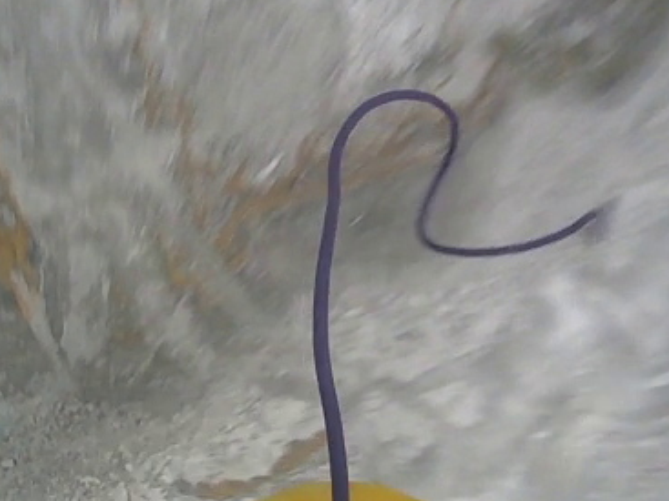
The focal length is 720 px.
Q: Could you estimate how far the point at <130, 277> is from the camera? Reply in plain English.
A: From the lens, the point at <130, 277> is about 15.9 cm away.
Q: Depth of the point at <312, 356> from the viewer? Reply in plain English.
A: From the viewpoint of this photo, the point at <312, 356> is 17.1 cm away.
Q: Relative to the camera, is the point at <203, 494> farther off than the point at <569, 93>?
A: no
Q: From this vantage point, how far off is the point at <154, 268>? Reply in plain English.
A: Along the camera's viewing axis, the point at <154, 268> is 16.1 cm out.
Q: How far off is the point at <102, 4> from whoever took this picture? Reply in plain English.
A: The point at <102, 4> has a depth from the camera of 17.2 cm.
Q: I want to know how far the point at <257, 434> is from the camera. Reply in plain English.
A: The depth of the point at <257, 434> is 16.1 cm.
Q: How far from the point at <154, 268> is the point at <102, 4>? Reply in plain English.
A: The 3D distance between the point at <102, 4> and the point at <154, 268> comes to 6.6 cm.
